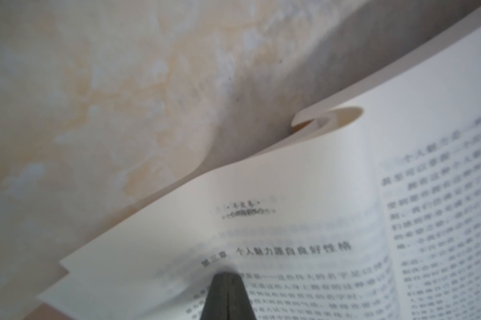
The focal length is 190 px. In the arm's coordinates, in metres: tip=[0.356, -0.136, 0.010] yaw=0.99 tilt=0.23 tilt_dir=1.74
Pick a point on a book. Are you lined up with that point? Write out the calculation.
Book: pixel (346, 220)
Where the gripper would land: (216, 272)
Offset right in the picture ~ 0.041 m
Offset up in the picture ~ 0.040 m
Picture right, in the arm's axes = (cos(yaw), sin(yaw)) = (cos(0.99), sin(0.99)) = (0.549, 0.836)
Picture up, in the arm's axes = (-sin(yaw), cos(yaw)) = (-0.836, 0.549)
Move = offset right * picture right + offset up * picture up = 0.041 * (0.549, 0.836) + 0.040 * (-0.836, 0.549) = (-0.011, 0.056) m
New position = tip + move = (0.356, -0.136) + (-0.011, 0.056) = (0.345, -0.080) m
Length of the move = sqrt((-0.011)**2 + 0.056**2) = 0.057 m
Lined up (within 0.02 m)? 0.057 >= 0.02, so no
